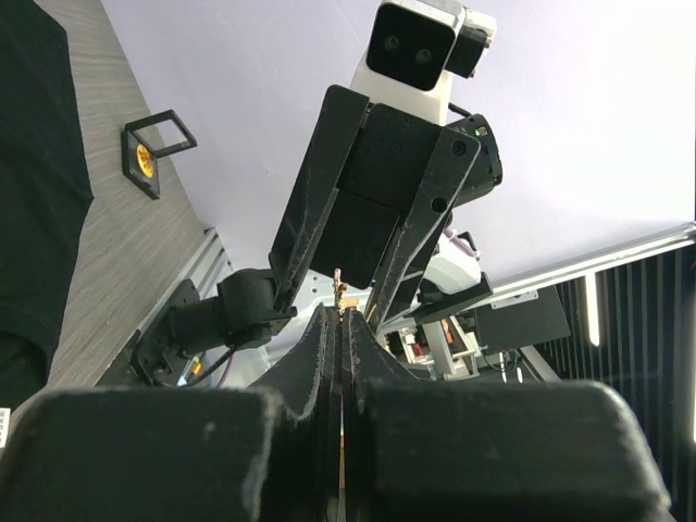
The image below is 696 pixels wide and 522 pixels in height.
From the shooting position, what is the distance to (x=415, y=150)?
0.748 feet

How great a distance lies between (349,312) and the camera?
13.6 cm

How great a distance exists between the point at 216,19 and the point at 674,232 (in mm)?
921

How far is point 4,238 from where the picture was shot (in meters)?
0.32

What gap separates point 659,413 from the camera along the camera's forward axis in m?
3.06

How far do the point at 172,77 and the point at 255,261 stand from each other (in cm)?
33.9

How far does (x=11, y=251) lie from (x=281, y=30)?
0.52 meters

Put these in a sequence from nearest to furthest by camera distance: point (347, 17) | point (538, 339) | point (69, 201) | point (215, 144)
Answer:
point (69, 201) → point (347, 17) → point (215, 144) → point (538, 339)

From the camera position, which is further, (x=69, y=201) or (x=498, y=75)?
(x=498, y=75)

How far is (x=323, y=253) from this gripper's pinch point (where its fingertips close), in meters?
0.10

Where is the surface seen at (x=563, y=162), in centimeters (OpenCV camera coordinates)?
(39.0, -18.3, 77.0)

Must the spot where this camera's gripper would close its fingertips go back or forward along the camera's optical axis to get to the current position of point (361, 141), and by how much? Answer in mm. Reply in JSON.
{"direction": "forward", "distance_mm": 80}

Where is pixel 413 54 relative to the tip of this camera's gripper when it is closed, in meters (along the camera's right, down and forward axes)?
(0.037, -0.126, 0.071)

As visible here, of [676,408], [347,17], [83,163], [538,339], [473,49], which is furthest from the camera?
[676,408]

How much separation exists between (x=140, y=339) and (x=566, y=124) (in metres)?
0.74

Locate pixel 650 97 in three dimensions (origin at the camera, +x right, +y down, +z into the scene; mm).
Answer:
(525, -289, 734)

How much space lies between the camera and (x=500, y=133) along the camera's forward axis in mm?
737

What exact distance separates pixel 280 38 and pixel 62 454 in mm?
738

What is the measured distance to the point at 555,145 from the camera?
75.6 centimetres

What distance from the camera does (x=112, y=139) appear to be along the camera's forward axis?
52.6 cm

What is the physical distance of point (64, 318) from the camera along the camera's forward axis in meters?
0.36

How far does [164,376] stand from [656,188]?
2.952 ft

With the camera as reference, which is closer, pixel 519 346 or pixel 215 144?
pixel 215 144

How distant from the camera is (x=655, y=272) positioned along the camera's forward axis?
9.217 feet

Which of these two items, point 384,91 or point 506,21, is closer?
point 384,91

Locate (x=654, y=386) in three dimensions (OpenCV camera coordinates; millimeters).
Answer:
(2206, 892, 3051)

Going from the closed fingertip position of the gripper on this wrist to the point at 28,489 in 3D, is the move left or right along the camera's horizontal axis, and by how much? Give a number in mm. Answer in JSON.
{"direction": "left", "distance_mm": 19}
